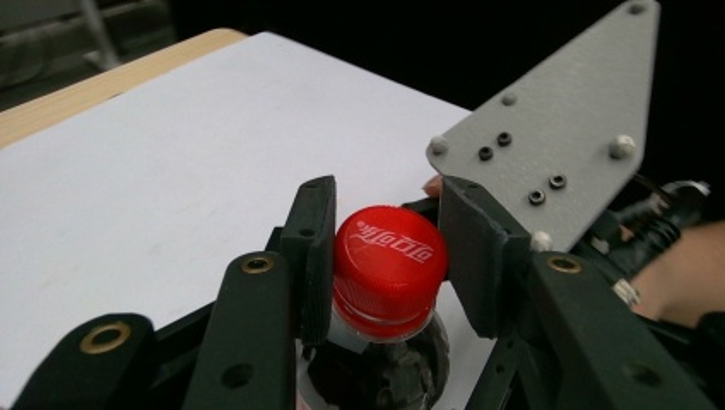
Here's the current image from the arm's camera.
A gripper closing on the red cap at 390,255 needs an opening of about 27 millimetres.
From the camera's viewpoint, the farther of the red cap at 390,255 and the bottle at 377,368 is the bottle.
